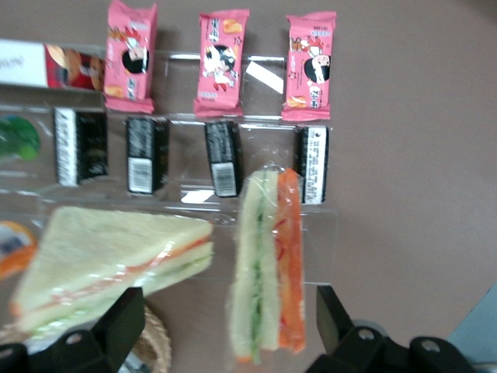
**Question:** How far forward of the tool tip is the sandwich near (95, 252), along the tool axis?
(A) 0.070 m
(B) 0.142 m
**Answer:** (A) 0.070 m

